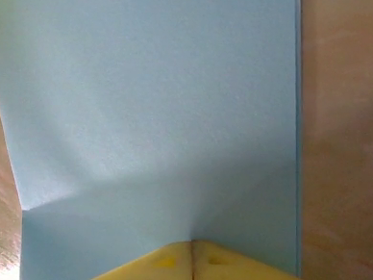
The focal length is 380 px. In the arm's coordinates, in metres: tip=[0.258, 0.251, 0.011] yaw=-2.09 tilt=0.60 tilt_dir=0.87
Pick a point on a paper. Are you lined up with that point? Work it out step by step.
Paper: pixel (155, 74)
Spot straight below the gripper: (197, 255)
Error right in the image ≈ -0.010 m
Error up in the image ≈ 0.046 m
Image right, in the arm's axes = (cos(yaw), sin(yaw)) = (cos(-2.09), sin(-2.09)) = (-0.496, -0.868)
Image up, in the arm's axes = (-sin(yaw), cos(yaw)) = (0.868, -0.496)
Move = error right × image right + error up × image up = -0.010 × (-0.496, -0.868) + 0.046 × (0.868, -0.496) = (0.045, -0.014) m
Goal = tip + move = (0.258, 0.251) + (0.045, -0.014) = (0.303, 0.237) m
Distance to move = √(0.045² + (-0.014)²) = 0.047 m
Lined up (within 0.02 m)? 0.047 ≥ 0.02, so no
